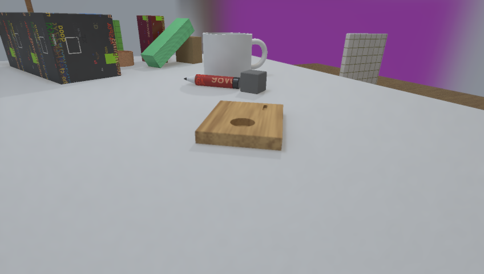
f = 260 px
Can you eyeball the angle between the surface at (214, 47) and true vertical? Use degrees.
0°.
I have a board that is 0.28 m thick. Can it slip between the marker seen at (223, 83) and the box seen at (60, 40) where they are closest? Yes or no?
No.
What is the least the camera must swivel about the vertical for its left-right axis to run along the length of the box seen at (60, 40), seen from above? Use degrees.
37°.
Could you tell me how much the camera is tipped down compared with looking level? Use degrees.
24°.
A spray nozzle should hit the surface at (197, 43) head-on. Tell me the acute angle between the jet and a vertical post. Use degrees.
90°.
